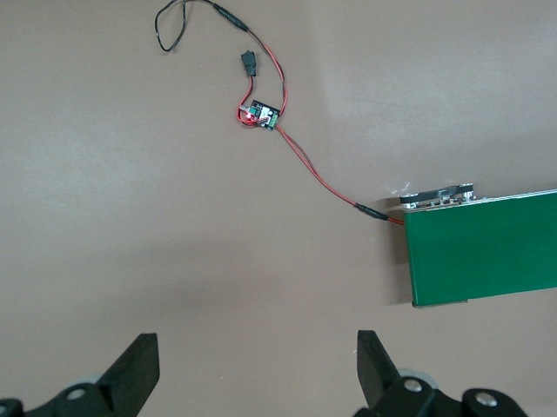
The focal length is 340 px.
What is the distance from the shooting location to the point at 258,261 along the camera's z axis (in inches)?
23.39

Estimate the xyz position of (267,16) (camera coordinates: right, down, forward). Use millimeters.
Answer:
(-22, -317, 539)

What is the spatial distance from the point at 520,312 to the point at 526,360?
92mm

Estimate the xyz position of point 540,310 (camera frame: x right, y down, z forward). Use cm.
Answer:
(45.4, 17.3, 58.6)

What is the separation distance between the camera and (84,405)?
0.320 ft

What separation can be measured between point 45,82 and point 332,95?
19.06 inches

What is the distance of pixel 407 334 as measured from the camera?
601 mm

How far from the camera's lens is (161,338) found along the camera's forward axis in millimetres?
619

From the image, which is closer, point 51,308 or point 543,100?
point 543,100

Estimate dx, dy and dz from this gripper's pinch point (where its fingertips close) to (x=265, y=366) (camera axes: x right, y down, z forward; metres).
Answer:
(-0.018, 0.222, 0.455)

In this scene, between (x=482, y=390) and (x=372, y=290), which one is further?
(x=372, y=290)

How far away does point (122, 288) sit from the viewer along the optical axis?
610 millimetres

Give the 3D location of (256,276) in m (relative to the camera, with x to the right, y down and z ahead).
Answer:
(-0.044, 0.114, 0.598)

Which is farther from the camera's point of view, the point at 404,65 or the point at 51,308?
the point at 51,308

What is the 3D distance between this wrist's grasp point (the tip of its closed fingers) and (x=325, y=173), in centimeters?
43.3

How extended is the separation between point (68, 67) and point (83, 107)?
68 mm

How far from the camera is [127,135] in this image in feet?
1.88

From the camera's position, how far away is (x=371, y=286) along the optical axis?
23.31 inches

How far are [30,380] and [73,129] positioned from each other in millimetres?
483

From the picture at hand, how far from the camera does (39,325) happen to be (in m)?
0.62

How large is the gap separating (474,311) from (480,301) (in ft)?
0.07

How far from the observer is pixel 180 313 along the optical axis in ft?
2.01

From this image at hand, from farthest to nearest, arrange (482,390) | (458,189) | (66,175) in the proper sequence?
(66,175), (458,189), (482,390)

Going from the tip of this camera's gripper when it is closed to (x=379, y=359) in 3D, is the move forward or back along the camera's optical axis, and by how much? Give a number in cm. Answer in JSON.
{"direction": "back", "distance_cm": 4.2}

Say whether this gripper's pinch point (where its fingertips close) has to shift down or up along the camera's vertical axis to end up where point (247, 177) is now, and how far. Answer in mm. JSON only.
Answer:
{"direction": "up", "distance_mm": 121}

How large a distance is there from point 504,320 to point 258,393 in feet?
1.52

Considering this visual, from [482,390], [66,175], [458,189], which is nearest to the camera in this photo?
[482,390]
